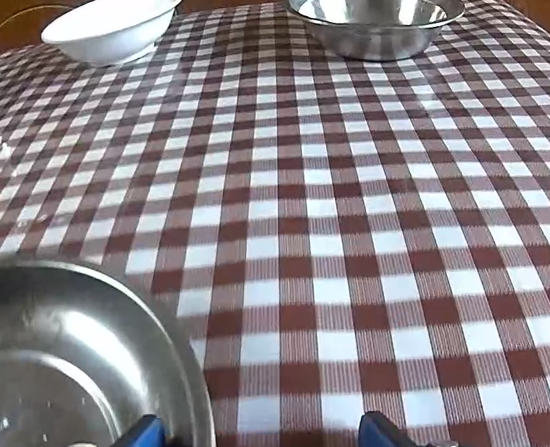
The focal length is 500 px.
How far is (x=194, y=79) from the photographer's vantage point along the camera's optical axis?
0.42 m

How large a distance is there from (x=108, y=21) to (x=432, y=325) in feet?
1.63

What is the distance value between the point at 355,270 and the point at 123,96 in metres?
0.28

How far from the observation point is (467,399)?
0.555 ft

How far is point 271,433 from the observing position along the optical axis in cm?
16.6

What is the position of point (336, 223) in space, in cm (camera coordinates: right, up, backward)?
(3.1, 0.0, -25.2)

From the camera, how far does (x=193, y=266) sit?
0.24 meters

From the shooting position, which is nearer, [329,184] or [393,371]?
[393,371]

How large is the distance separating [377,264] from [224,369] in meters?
0.09

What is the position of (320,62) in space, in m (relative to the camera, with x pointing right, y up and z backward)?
(0.041, 0.145, -0.429)

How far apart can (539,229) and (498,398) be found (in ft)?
0.35

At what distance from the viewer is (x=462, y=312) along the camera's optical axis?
7.90 inches

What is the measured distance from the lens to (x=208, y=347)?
199mm

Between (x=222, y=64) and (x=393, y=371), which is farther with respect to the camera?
(x=222, y=64)

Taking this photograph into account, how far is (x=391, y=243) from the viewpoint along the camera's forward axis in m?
0.24

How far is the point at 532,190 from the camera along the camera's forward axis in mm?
260

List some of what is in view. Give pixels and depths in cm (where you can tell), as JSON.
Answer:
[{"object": "steel bowl", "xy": [375, 13], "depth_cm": 47.3}, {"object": "white bowl", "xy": [114, 24]}]

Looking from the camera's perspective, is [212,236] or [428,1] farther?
[428,1]
